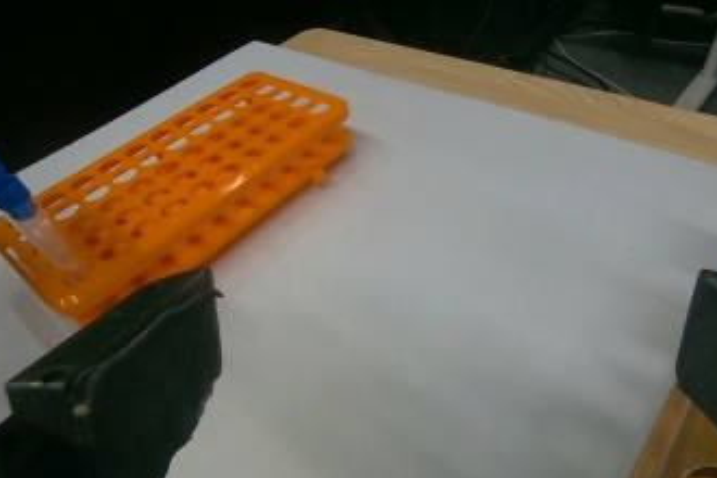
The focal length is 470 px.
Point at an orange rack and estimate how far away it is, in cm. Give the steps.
Position in the image: (151, 209)
Opposite edges: (29, 281), (341, 101)
Span in the image = sqrt((341 - 29)^2 + (281 - 101)^2) = 360 px
Physical span ≈ 24.0 cm
Distance from the camera = focal length * physical span / span in the image = 470 * 24.0 / 360 = 31.3 cm
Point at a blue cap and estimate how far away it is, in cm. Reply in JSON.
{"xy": [7, 194], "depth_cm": 22.5}
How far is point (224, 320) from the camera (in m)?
0.30
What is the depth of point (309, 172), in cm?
36.6
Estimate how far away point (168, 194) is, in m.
0.32
